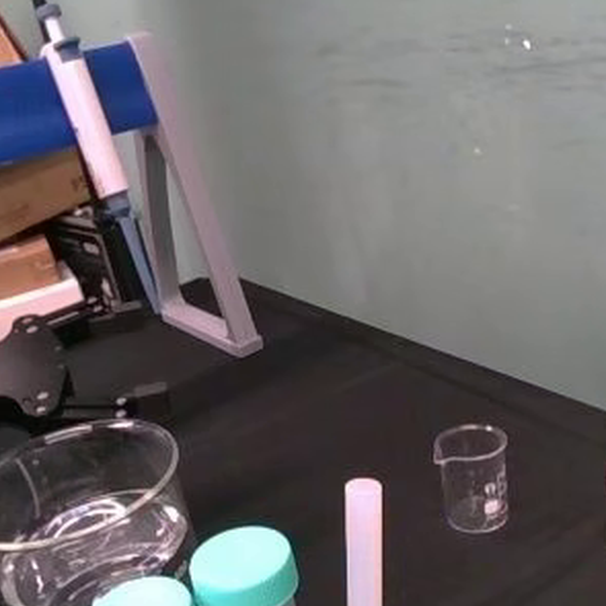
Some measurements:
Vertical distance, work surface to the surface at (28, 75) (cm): 26
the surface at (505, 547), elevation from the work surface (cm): 0
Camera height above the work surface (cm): 28
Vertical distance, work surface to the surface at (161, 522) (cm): 10
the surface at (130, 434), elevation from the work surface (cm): 11
